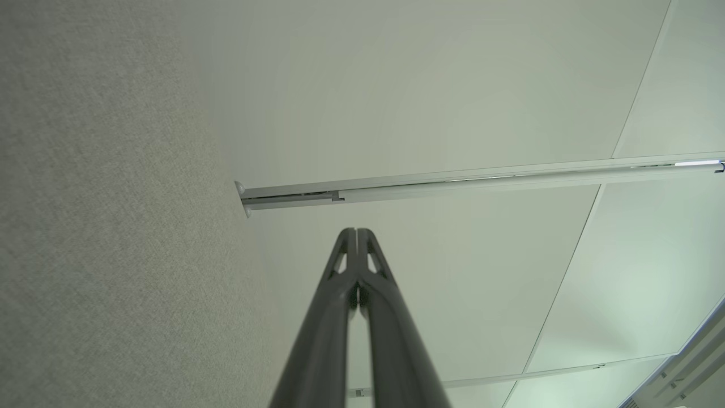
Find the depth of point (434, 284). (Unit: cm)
Estimated at 96.7 centimeters.

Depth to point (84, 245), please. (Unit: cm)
15.0 centimeters.

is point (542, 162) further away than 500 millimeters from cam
yep

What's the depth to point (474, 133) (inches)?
About 27.8 inches from the camera.

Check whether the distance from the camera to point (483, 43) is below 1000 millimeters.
yep

